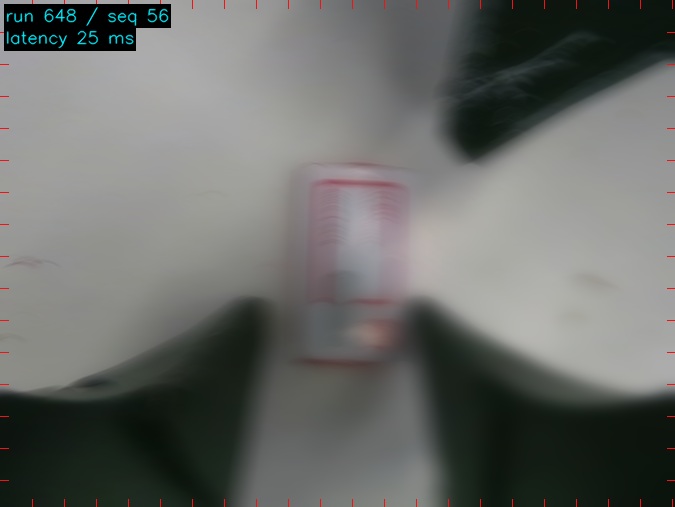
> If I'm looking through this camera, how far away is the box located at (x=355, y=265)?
5.7 in
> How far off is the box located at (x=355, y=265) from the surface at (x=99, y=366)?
4.0 in
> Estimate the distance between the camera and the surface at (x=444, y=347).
4.1 in
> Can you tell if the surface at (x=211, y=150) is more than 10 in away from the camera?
No
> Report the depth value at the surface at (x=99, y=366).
5.9 in
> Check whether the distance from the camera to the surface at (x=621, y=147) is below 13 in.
Yes
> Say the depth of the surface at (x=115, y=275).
6.1 in
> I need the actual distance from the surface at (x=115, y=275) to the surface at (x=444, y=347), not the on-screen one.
4.8 in
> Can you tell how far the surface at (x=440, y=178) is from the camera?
6.3 in
